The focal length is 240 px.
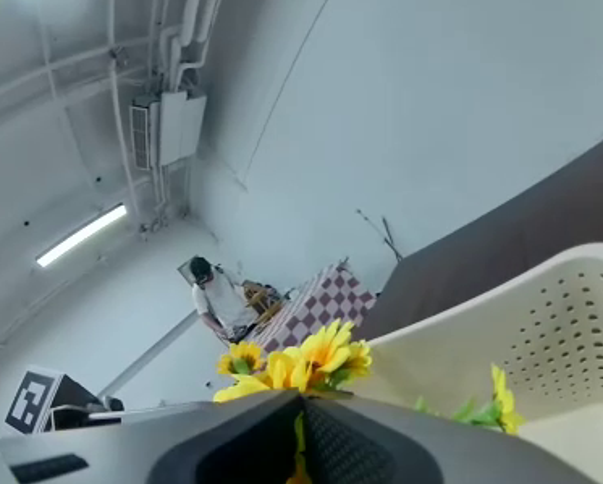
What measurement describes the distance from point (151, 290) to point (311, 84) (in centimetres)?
363.3

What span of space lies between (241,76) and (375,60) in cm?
128.9

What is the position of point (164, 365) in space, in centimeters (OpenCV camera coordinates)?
(-209.8, 183.3, 313.1)

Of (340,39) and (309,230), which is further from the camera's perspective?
(309,230)

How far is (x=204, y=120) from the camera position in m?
2.70

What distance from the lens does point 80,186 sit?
2.31m

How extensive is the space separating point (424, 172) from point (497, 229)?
4.253 ft

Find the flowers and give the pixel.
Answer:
[296, 363]

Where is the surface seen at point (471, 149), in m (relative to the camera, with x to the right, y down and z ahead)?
(1.027, -0.578, 1.278)

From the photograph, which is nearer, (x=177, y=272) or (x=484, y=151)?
(x=484, y=151)

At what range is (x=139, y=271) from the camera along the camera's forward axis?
3.53 meters

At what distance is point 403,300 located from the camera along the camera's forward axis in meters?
0.51

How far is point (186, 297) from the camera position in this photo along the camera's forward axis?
370.5cm

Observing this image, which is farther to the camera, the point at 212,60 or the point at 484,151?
the point at 212,60

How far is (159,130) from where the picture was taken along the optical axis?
2142 mm

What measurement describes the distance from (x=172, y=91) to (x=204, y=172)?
1473 millimetres

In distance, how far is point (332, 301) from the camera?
143.9 cm

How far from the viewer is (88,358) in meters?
2.67
